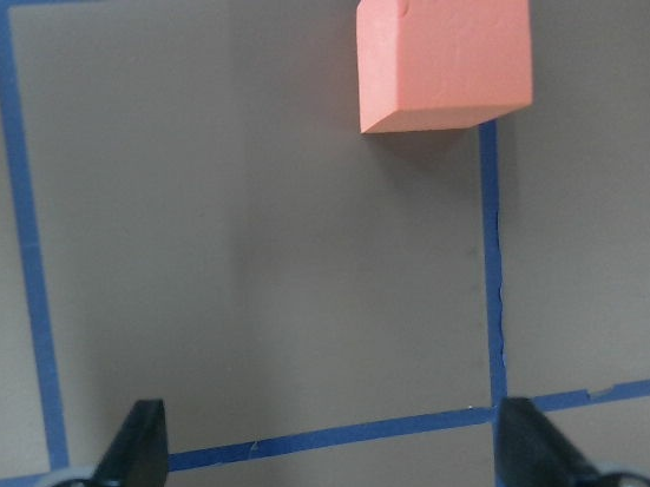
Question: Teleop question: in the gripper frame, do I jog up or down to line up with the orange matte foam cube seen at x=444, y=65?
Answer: Shift up.

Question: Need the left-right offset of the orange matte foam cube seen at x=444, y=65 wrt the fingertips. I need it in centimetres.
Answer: From here, 5.1 cm right.

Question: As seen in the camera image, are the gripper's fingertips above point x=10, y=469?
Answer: Yes.

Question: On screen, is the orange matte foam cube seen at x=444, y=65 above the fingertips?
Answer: Yes.

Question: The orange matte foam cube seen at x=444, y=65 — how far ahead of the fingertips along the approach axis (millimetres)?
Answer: 100 mm forward.

